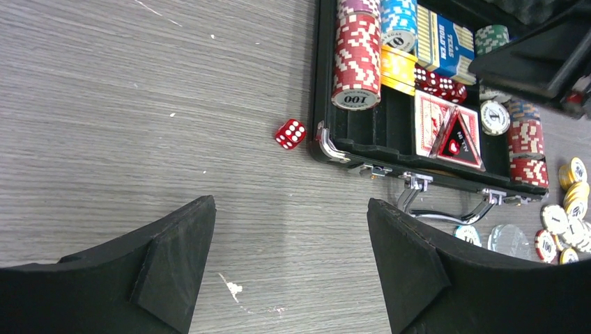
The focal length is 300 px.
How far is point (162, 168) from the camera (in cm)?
20.1
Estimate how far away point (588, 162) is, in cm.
46.6
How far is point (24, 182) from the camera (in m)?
0.17
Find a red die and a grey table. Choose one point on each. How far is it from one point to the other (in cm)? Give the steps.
Red die: at (290, 133), depth ~ 22.8 cm
Grey table: at (105, 105), depth ~ 19.3 cm
Gap across the image ~ 12.1 cm
Depth gap = 22.8 - 19.3 = 3.5 cm
Straight-line distance = sqrt(gap across the image**2 + depth gap**2) = sqrt(12.1**2 + 3.5**2) = 12.6 cm
